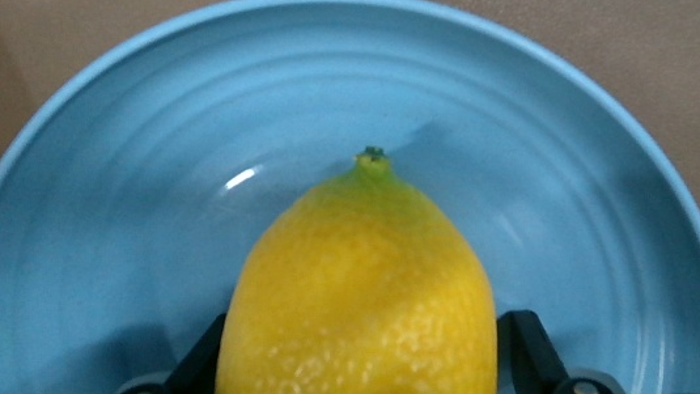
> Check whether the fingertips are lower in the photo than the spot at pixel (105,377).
no
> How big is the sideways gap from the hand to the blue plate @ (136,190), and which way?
left: 64 millimetres
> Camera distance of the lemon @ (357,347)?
86 millimetres
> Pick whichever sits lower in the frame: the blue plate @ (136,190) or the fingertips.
the fingertips
